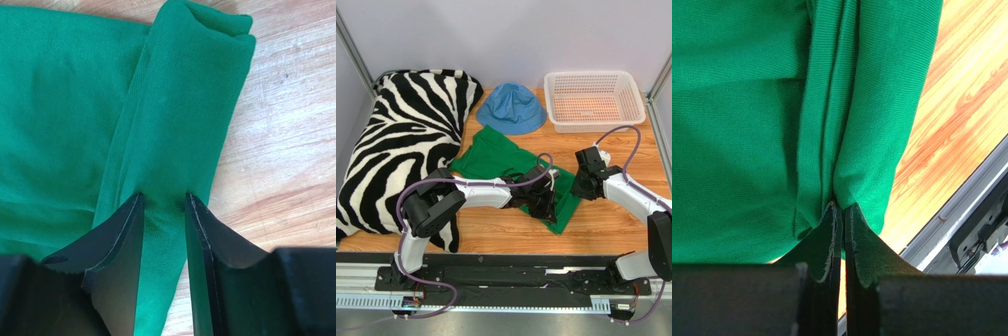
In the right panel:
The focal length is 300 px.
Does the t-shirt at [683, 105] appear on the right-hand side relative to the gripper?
No

